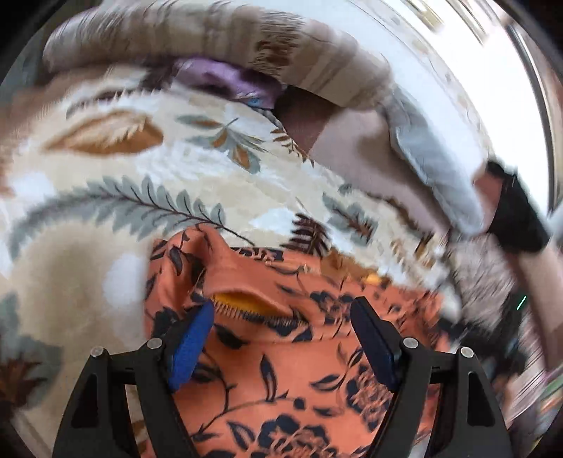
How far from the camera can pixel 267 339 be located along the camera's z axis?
0.136m

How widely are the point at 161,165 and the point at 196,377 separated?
0.206m

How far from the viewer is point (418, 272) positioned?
1.483ft

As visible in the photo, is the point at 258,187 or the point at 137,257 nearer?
the point at 137,257

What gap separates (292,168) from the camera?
1.188 ft

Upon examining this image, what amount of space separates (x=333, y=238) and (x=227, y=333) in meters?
0.222

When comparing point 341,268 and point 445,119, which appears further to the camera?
point 445,119

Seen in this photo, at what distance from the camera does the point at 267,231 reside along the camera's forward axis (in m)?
0.242

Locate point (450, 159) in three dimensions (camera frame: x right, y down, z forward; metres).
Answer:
(0.435, -0.213, 0.396)

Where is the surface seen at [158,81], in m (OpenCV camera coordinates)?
(-0.219, -0.289, 0.261)

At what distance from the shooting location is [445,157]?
0.388m

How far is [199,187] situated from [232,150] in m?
0.108

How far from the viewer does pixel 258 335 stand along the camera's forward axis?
0.134 meters

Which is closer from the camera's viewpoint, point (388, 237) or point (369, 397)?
point (369, 397)

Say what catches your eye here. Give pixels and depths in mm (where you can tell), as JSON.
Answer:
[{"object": "striped grey-brown pillow", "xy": [211, 35]}, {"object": "pale grey-blue cloth", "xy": [433, 166], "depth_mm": 409}, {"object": "purple cloth", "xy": [229, 81], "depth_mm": 279}, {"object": "leaf-patterned bedspread", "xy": [141, 169], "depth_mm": 180}]

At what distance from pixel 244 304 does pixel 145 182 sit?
0.154 m

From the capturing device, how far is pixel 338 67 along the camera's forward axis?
24.5cm

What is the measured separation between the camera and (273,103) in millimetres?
378
